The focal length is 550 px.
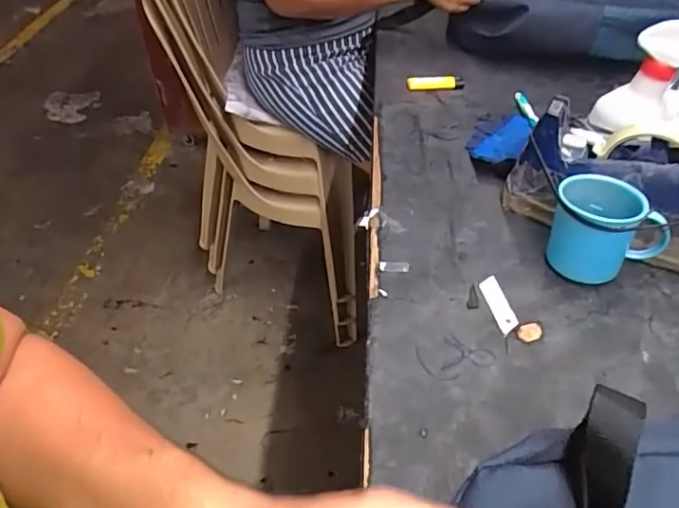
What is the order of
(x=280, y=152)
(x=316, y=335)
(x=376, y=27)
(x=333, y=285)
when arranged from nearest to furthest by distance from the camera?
(x=376, y=27) → (x=280, y=152) → (x=333, y=285) → (x=316, y=335)

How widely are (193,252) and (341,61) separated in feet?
3.029

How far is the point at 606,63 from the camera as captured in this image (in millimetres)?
766

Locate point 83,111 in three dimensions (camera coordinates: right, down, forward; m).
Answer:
(-1.088, -0.610, 2.329)

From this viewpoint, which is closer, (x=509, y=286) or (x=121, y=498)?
(x=121, y=498)

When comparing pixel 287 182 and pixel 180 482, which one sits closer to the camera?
pixel 180 482

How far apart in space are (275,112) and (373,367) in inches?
27.89

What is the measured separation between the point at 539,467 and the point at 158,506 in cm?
21.2

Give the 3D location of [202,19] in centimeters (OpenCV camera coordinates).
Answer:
(-30.3, -52.0, 119.1)

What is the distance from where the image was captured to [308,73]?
0.972 metres

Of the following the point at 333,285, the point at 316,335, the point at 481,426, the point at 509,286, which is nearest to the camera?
the point at 481,426

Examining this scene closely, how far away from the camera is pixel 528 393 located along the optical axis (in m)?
0.444

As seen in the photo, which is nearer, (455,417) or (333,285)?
(455,417)

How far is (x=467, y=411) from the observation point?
0.434 metres

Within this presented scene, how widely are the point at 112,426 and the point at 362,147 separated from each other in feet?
2.456

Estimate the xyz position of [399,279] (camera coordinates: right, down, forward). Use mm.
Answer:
(58, 23, 527)

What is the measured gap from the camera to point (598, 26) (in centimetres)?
75.0

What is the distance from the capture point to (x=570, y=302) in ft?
1.672

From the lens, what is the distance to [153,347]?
1507 mm

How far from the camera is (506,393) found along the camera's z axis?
0.445m

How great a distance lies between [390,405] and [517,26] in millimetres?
615

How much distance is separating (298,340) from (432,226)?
40.84 inches

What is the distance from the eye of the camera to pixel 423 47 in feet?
2.901
